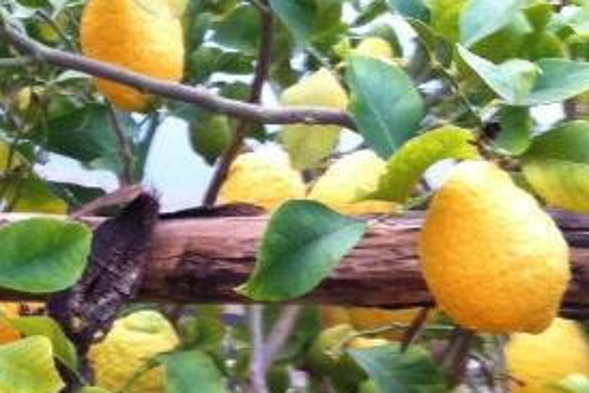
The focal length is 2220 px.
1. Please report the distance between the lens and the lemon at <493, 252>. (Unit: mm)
1059 millimeters
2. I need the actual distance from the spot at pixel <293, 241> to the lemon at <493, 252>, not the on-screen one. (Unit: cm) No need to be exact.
10 centimeters
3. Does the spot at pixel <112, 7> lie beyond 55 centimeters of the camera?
Yes
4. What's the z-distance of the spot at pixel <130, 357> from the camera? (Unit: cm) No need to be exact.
129 centimeters
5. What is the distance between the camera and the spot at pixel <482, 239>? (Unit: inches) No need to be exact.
42 inches
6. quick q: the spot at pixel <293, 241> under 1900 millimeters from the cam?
Yes
